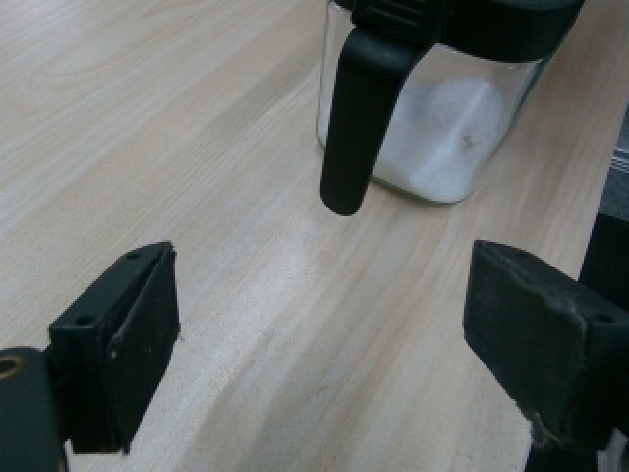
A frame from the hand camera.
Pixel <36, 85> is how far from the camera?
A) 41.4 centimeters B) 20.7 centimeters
B)
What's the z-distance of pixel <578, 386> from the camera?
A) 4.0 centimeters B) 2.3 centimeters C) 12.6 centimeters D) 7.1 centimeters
D)
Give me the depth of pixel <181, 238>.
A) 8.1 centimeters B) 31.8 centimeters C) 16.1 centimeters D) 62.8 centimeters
C)
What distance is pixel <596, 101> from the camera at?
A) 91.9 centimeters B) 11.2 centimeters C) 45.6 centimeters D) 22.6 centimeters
D)
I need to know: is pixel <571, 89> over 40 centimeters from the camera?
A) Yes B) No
B)
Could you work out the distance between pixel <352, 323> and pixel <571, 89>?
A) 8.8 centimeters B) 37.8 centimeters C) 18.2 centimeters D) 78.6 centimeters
C)
